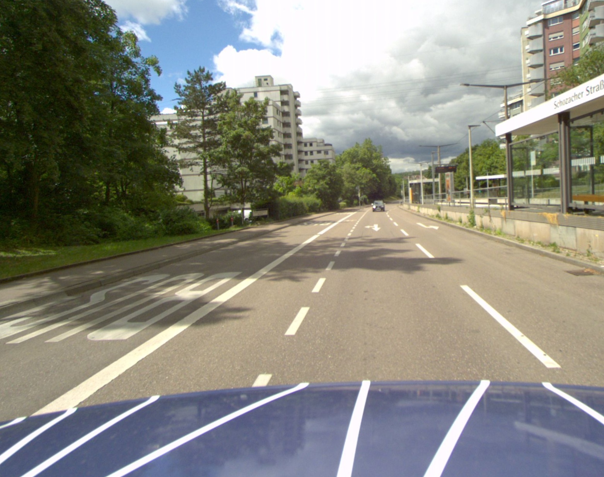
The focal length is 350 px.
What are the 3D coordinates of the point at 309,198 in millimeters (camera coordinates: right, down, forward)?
(1357, -5141, 45020)

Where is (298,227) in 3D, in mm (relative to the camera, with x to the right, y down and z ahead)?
(-9, -808, 24106)

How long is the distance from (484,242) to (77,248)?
1635 centimetres

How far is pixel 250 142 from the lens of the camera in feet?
79.9

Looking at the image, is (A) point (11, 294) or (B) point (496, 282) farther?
(A) point (11, 294)

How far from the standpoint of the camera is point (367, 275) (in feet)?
25.5

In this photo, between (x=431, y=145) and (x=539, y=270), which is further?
(x=431, y=145)

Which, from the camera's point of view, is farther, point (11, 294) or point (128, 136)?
point (128, 136)

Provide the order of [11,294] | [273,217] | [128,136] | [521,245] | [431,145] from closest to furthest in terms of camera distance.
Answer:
[11,294], [521,245], [128,136], [273,217], [431,145]

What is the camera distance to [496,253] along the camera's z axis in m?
9.28

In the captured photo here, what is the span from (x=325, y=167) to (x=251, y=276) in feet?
142

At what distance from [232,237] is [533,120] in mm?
13929

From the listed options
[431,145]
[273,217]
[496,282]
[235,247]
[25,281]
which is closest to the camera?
[496,282]

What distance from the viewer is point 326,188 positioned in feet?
158

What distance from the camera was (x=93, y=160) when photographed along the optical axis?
17.7 m

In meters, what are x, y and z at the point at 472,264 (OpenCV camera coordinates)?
(4.19, 0.67, 8.06)

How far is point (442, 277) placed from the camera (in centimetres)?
699

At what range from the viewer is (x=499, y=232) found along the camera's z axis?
1216 cm

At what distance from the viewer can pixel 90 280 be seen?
902 cm

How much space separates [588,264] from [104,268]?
38.8 ft

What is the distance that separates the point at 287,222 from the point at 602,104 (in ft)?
79.6

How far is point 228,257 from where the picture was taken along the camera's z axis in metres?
12.0

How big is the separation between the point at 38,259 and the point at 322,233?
10838mm
